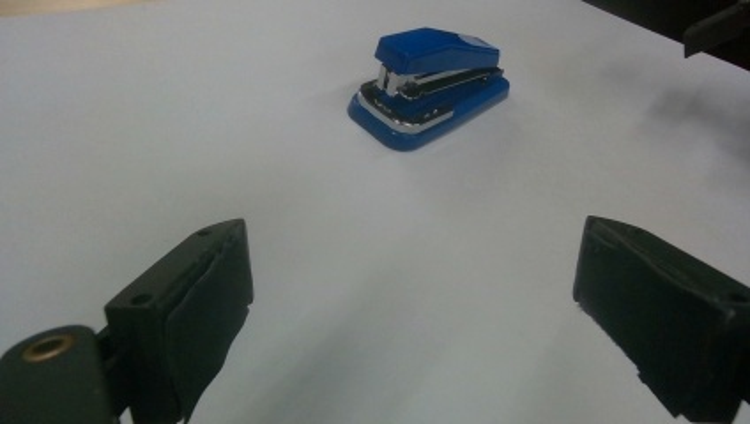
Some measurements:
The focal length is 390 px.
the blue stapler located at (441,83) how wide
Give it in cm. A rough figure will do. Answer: 7 cm
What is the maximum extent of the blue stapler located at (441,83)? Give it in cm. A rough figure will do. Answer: 11 cm
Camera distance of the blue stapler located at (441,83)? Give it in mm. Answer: 253 mm
